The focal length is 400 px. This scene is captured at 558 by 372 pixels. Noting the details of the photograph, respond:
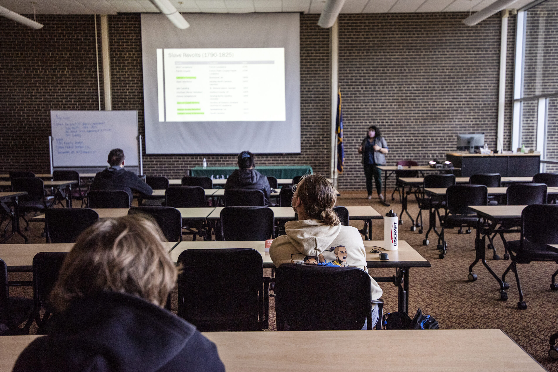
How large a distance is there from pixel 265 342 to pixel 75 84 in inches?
381

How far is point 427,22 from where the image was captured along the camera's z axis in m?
9.36

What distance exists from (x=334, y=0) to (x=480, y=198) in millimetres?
4144

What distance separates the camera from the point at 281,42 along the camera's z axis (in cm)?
912

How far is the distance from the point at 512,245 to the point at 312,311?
2.53 meters

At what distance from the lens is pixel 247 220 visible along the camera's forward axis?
333cm

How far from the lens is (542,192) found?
14.7 ft

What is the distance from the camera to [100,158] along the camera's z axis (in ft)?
29.0

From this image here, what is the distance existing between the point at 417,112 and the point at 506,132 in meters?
2.18

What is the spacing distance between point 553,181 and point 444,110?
445 centimetres

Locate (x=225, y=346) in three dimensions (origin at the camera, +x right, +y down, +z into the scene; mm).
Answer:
(-171, 514, 1292)

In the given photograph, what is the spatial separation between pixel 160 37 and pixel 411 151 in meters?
6.37

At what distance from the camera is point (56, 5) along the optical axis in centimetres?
863

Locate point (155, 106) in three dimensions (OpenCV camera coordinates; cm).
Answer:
(-281, -181, 920)

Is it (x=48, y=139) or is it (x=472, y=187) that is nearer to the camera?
(x=472, y=187)

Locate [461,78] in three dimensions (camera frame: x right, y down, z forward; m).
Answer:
(4.26, -2.52, 9.43)

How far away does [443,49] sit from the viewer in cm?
938

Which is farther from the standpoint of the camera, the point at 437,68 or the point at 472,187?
the point at 437,68

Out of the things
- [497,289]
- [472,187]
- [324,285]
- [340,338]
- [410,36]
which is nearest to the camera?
[340,338]

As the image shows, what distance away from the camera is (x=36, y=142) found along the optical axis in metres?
9.45

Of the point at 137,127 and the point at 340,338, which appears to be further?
the point at 137,127

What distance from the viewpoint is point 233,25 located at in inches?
359

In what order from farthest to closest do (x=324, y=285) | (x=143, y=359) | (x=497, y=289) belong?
(x=497, y=289) → (x=324, y=285) → (x=143, y=359)
